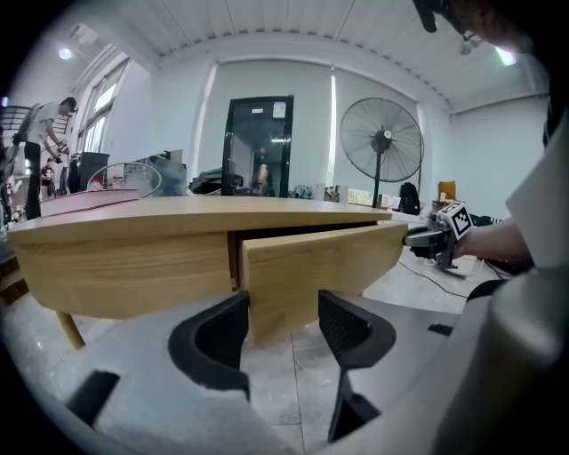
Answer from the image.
> Is it point (188, 150) or point (188, 192) that's farther from the camera? Reply in plain English.
Point (188, 150) is farther.
> Measure the straight-line distance from point (188, 192) to point (311, 155). (Unit: cm) Reply in plain English.
149 centimeters
> Judging from the image, how far is point (308, 177) from point (222, 142) in cm? Reply in plain English.
Estimated: 120 centimeters.
> how far point (188, 150) from point (244, 105)
(Unit: cm) Reply in plain English.
It's about 117 centimeters.
> Find the depth of point (217, 275). (Unit: cm) Reply in plain English.
That's 14 centimeters.
> Please determine whether point (244, 105) is closer to the camera than point (311, 155). (yes/no)
yes
